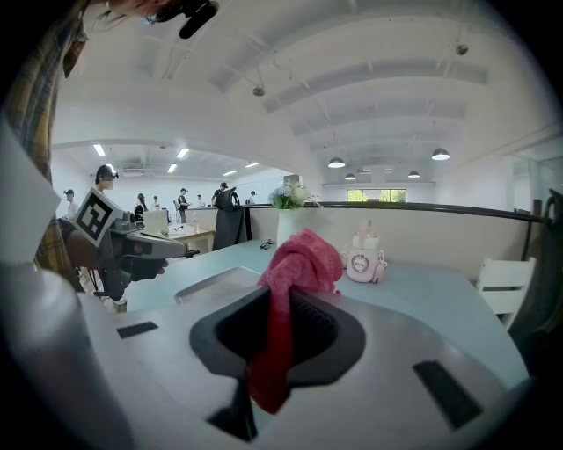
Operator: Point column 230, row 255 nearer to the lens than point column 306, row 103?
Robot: yes
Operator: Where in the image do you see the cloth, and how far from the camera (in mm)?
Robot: column 296, row 264, 103 mm
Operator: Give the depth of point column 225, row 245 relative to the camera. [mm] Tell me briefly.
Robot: The distance between the lens and point column 225, row 245 is 930 mm.
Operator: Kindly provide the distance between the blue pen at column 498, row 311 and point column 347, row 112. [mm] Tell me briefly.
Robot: I can't answer that: there isn't a blue pen in the photo.
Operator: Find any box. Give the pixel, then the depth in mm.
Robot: column 211, row 282, 287 mm
